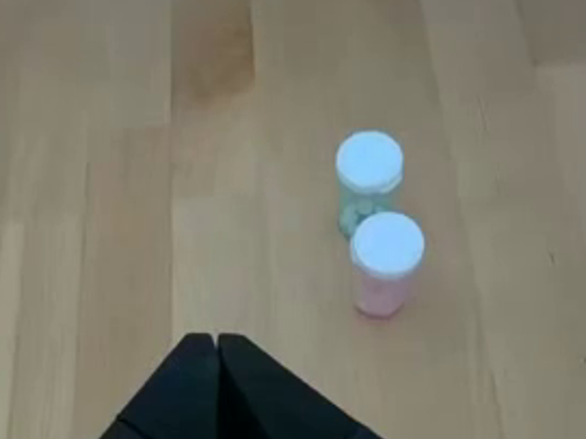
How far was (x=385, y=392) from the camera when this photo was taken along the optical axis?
0.318 metres

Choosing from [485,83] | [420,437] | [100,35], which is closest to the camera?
[420,437]

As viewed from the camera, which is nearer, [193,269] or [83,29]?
[193,269]

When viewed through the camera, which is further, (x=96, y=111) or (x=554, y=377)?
(x=96, y=111)

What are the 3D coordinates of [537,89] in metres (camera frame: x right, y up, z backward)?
(0.119, 0.065, -0.384)

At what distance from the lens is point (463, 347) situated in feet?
1.072

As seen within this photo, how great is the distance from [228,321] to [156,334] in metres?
0.035

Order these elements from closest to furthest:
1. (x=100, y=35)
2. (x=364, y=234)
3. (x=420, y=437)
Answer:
(x=364, y=234), (x=420, y=437), (x=100, y=35)

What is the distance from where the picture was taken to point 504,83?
1.267ft

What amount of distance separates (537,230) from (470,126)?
0.062m

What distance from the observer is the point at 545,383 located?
0.319m

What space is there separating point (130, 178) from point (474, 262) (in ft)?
0.577

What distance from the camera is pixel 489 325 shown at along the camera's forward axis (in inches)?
13.01

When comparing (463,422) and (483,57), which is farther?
(483,57)

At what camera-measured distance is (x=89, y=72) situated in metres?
0.403

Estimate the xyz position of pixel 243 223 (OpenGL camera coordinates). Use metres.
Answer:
(-0.026, -0.002, -0.356)

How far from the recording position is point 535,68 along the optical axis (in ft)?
1.280

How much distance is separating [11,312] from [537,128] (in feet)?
0.910

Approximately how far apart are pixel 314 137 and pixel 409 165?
0.050 m

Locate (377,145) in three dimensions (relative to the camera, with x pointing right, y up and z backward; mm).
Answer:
(33, 30, -301)

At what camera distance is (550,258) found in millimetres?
344

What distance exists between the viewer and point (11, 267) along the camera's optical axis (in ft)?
1.146

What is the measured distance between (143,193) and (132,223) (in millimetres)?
18
